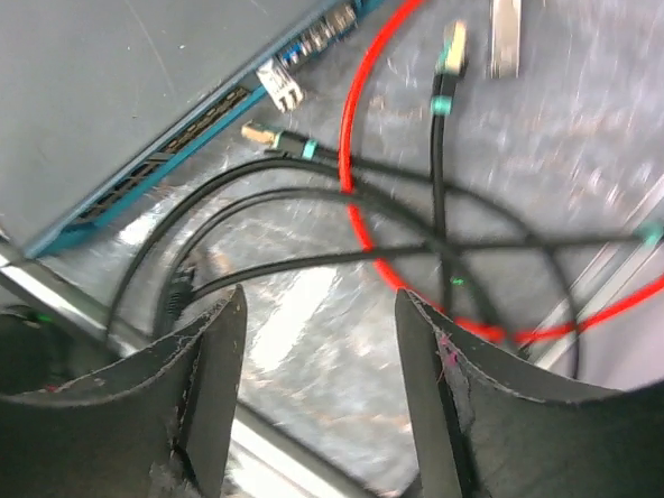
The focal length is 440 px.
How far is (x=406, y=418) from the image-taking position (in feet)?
0.91

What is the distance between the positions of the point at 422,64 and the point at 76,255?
0.25 metres

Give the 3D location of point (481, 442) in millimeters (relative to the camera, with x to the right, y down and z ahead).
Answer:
(24, 31, 71)

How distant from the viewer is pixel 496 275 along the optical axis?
0.839 ft

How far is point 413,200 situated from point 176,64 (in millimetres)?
145

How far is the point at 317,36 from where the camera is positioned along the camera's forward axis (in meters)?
0.22

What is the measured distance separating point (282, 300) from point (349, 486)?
13.4 centimetres

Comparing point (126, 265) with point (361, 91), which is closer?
point (361, 91)

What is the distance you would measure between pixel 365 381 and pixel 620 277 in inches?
6.27

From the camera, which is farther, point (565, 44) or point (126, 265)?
point (126, 265)

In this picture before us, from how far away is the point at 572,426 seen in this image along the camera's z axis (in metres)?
0.05

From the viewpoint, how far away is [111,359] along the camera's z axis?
291 millimetres

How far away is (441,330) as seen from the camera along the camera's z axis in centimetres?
10.9

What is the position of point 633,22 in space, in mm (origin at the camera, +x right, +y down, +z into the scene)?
(154, -116, 224)

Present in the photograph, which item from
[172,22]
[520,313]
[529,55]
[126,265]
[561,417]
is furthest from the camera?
[126,265]

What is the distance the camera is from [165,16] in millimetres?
212

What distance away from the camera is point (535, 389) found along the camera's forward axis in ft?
0.24

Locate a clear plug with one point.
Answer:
(282,85)
